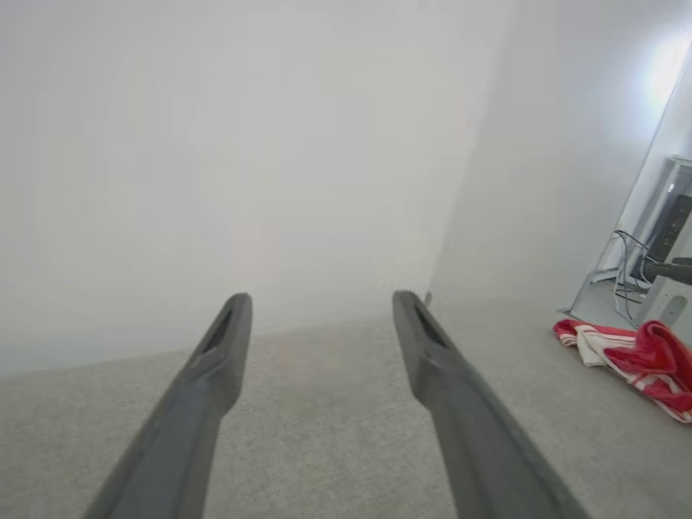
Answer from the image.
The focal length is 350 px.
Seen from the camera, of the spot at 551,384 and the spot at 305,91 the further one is the spot at 305,91.
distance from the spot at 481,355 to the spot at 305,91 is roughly 14.6 inches
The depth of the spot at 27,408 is 9.2 inches.
